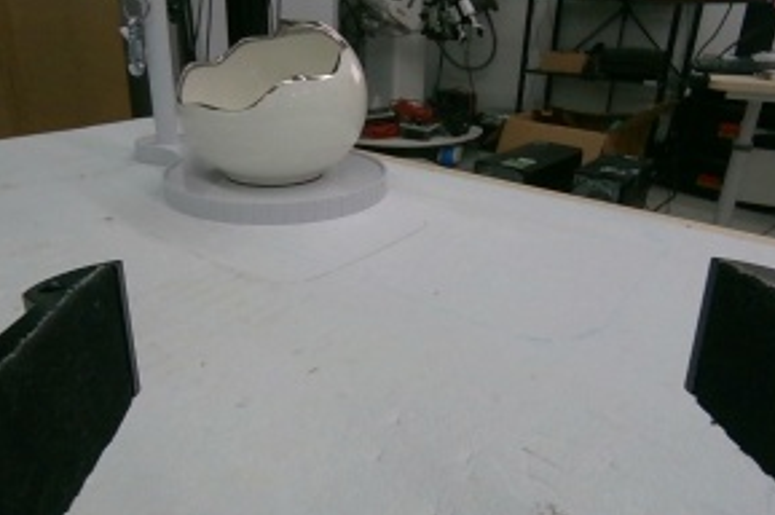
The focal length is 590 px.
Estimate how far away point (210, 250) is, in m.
0.338
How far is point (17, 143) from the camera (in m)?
0.587
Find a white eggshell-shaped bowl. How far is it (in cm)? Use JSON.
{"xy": [274, 100], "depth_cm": 35.6}
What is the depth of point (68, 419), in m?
0.074
